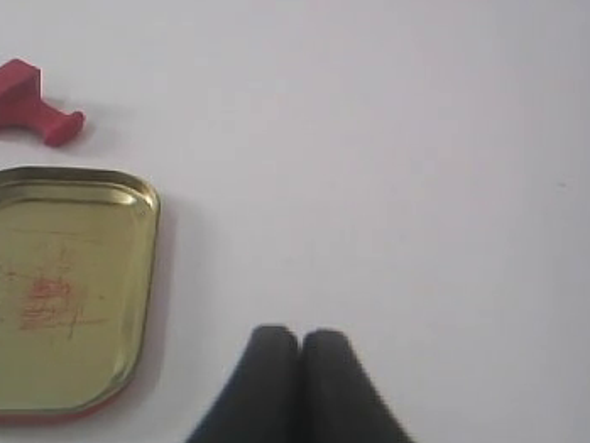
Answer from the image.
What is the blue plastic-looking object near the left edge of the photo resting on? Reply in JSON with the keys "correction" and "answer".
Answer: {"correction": "The object is red, not blue.", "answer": "a white surface"}
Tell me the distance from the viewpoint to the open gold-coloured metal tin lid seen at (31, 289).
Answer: Roughly 350 millimetres
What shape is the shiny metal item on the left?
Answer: Rectangular with rounded corners
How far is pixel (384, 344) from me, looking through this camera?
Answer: Roughly 342 millimetres
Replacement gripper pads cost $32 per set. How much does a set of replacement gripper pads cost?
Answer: $32
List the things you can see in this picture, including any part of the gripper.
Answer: Metal tray or lid, small plastic-looking object, dark gripper fingers
